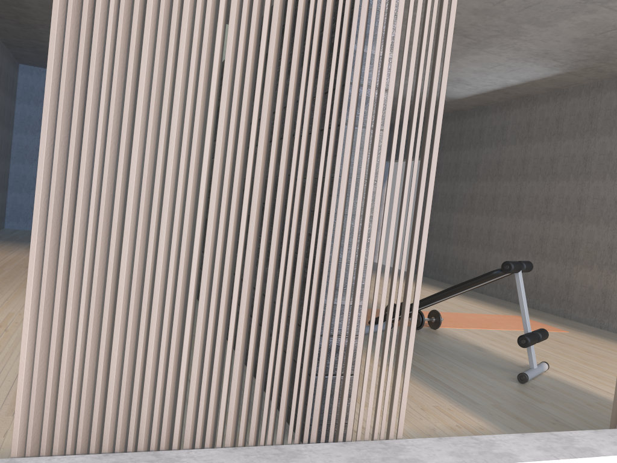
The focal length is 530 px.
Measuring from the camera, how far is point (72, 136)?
1.30 meters

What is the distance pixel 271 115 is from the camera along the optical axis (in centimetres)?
150

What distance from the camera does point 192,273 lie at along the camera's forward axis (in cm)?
142

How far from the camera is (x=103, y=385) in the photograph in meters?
1.38

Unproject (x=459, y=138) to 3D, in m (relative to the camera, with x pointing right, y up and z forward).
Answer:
(2.41, 1.49, 8.54)

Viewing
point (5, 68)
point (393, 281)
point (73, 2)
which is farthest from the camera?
point (5, 68)

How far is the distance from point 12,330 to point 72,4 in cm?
258

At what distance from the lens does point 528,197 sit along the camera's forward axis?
6998 mm

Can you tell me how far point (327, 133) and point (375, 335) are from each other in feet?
9.72

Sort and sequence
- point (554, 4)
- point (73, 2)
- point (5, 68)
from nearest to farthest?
1. point (73, 2)
2. point (554, 4)
3. point (5, 68)

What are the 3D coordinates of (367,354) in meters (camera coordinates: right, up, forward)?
(0.18, -0.37, 1.63)

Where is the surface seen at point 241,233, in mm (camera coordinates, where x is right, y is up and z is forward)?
(-182, -6, 1459)

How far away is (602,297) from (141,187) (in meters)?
5.81

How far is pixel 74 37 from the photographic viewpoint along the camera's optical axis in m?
1.30

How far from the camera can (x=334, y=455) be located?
1.50 m

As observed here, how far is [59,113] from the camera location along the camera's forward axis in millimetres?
1284

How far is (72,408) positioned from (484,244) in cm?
712

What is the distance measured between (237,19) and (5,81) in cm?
810

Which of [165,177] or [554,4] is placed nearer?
[165,177]

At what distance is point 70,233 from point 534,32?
4796 millimetres

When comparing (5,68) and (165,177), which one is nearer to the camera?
(165,177)

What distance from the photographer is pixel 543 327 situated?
550 cm

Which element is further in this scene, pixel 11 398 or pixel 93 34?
pixel 11 398
